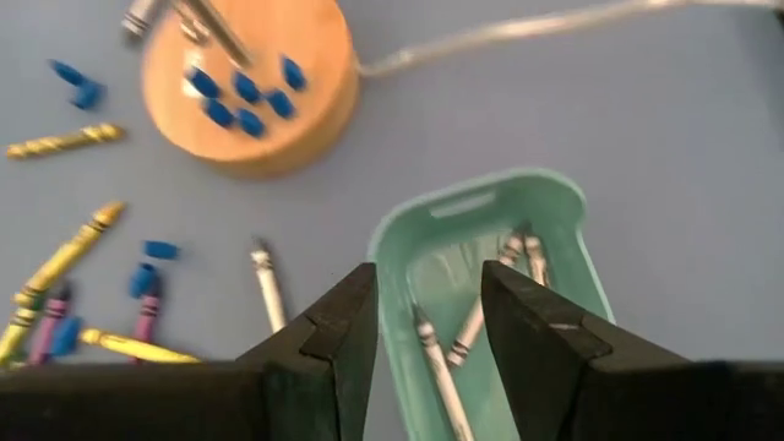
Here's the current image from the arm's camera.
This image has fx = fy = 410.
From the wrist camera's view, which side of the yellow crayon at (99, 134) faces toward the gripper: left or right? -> right
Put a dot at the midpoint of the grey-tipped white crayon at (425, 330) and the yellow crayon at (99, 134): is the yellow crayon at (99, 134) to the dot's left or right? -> left
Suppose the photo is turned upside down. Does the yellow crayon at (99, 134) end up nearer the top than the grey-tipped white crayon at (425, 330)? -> no
